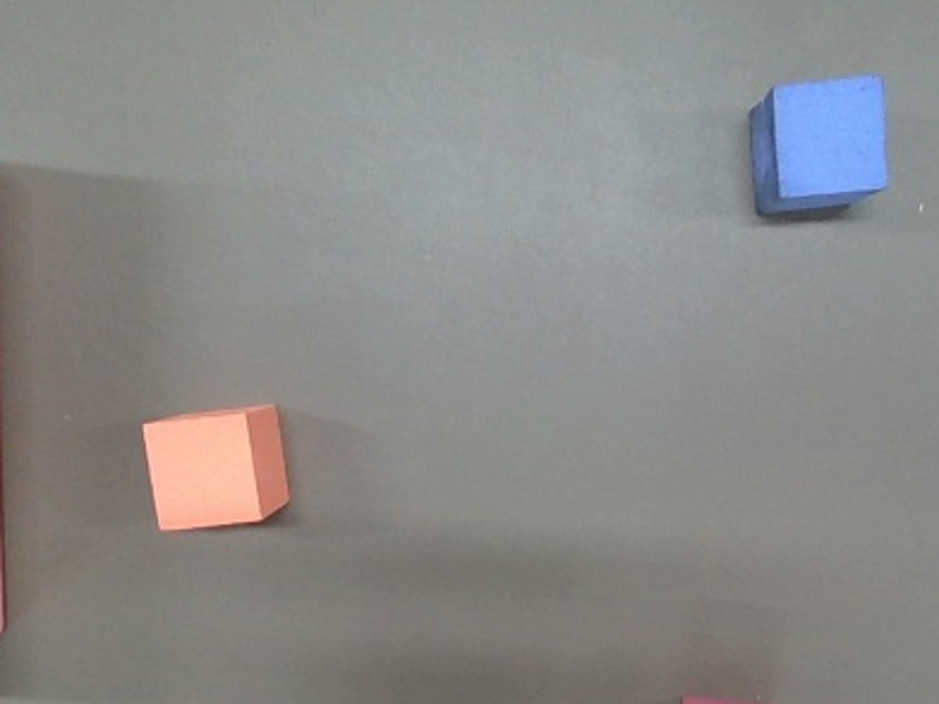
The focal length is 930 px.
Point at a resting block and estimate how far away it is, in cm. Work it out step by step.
Location: (815, 132)
Opposite edges: (753, 150), (885, 139)
Size in the image = √((885 - 753)² + (150 - 139)²) = 132 px
Physical size ≈ 7.0 cm
Depth = focal length · physical size / size in the image = 930 · 7.0 / 132 = 49.3 cm
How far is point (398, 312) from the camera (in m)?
0.566
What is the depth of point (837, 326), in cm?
56.6
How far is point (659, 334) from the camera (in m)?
0.567
